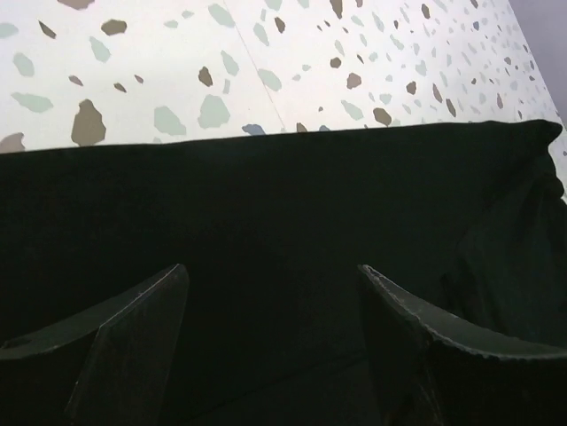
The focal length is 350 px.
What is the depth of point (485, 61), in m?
0.422
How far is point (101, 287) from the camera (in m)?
0.151
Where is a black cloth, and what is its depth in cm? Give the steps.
Position in the image: (270, 219)
Edge pixels: (276, 135), (287, 397)
Size in pixels = sqrt((287 - 276)**2 + (397 - 135)**2) = 262 px
Actual size ~ 15.1 cm
Distance = focal length * actual size / size in pixels = 350 * 15.1 / 262 = 20.2 cm
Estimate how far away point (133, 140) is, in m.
0.175
